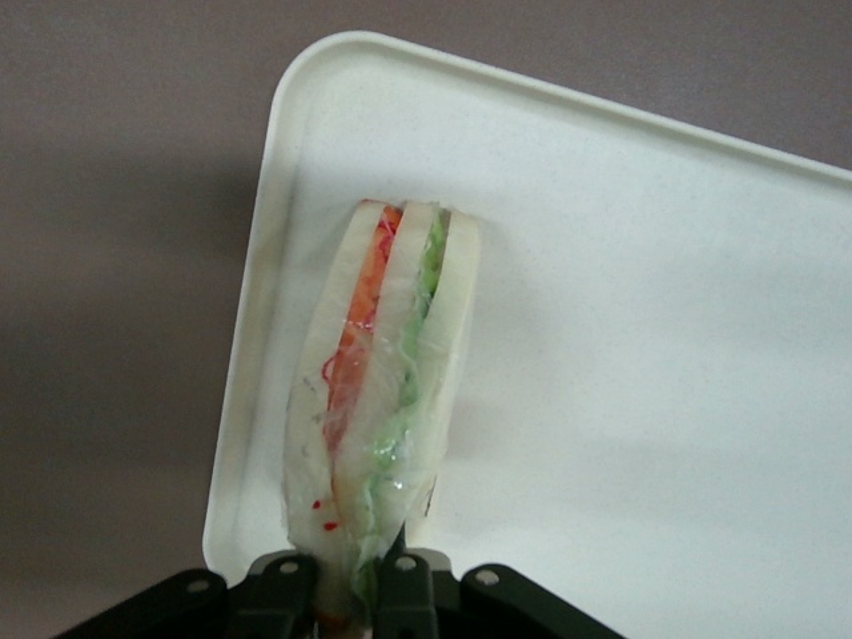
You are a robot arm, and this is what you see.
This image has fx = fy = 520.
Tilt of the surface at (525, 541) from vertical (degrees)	89
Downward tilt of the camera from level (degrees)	74
